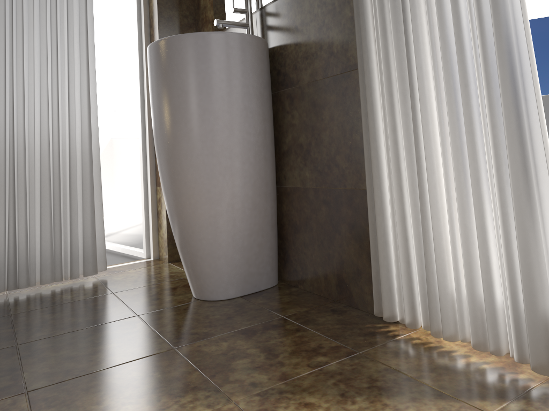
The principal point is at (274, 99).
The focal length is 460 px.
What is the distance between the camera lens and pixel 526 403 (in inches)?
32.8

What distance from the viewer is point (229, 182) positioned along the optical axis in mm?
1530

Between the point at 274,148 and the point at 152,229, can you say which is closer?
the point at 274,148

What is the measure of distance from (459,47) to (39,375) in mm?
1238

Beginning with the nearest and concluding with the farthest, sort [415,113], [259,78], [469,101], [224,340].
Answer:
[469,101]
[415,113]
[224,340]
[259,78]

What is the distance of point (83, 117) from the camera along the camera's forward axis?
2043 millimetres

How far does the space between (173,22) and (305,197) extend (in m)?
1.25

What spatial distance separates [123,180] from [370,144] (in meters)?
1.78

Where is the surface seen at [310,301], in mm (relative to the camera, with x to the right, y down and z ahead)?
(116, 651, 1487)

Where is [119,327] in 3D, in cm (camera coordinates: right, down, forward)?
(-46, 68, 138)

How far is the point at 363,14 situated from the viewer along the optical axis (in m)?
1.30

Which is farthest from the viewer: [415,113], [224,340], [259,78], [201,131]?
[259,78]

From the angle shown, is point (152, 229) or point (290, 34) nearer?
point (290, 34)

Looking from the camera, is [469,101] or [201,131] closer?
[469,101]

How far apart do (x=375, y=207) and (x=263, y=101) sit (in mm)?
577

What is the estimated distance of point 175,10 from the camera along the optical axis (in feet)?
7.90

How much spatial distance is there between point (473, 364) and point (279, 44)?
3.81ft

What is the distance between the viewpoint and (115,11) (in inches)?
109

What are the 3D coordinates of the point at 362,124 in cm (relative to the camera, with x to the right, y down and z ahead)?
(25, 7, 130)

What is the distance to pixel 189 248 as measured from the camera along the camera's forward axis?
156 cm

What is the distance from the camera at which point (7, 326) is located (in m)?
1.45

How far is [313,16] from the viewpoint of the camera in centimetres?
157

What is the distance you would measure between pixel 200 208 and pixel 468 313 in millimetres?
848
